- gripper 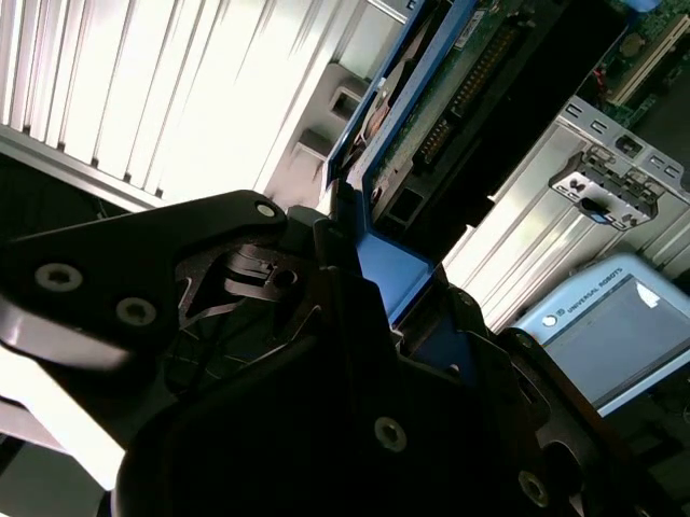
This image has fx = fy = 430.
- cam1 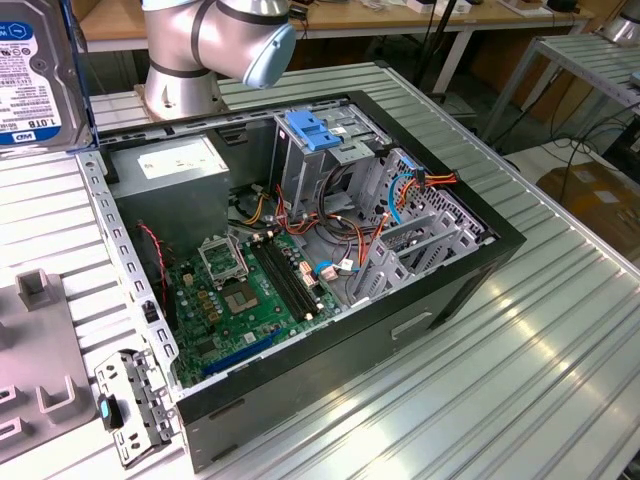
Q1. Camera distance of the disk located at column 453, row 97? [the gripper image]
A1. 12.2 cm

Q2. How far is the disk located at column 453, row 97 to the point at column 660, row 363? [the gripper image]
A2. 66.3 cm

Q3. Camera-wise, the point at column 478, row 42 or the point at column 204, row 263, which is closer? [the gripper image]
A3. the point at column 204, row 263

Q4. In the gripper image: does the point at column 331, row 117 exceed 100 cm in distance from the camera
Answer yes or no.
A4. no

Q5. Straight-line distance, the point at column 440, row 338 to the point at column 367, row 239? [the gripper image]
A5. 3.6 cm

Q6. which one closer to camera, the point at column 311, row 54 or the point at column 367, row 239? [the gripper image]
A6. the point at column 367, row 239

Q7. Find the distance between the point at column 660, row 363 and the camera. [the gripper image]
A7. 59.7 cm

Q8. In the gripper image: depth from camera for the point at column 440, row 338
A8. 11.7 cm

